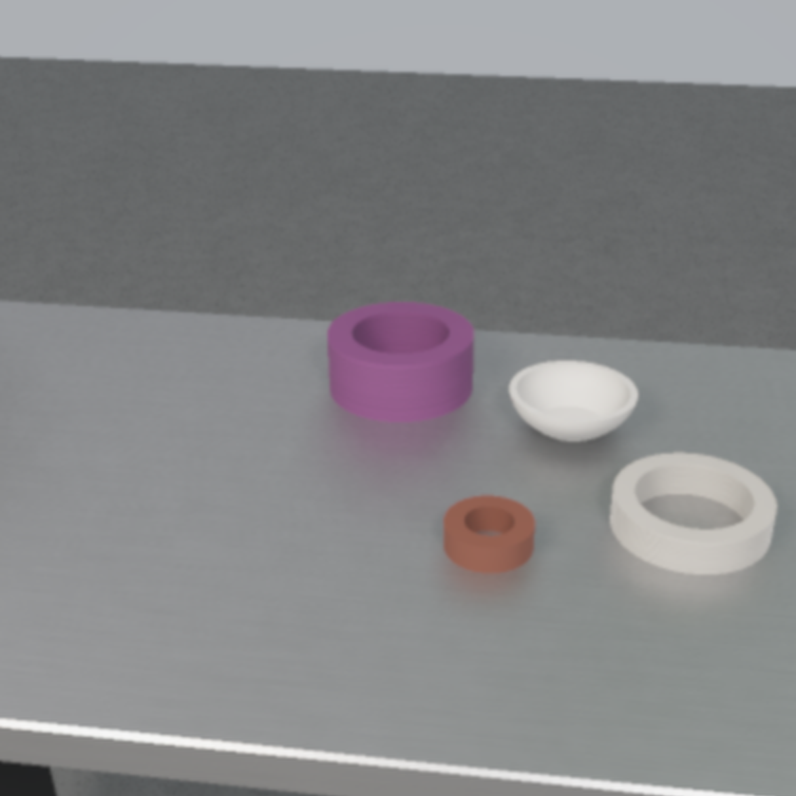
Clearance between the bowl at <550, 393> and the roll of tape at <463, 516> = 0.092 meters
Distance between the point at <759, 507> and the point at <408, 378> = 0.269 meters
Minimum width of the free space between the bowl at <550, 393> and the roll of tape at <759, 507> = 0.047 meters
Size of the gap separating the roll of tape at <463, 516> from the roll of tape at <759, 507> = 0.054 meters
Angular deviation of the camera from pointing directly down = 61 degrees
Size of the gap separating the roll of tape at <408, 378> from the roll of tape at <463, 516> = 0.135 meters
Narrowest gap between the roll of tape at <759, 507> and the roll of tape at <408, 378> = 0.163 meters
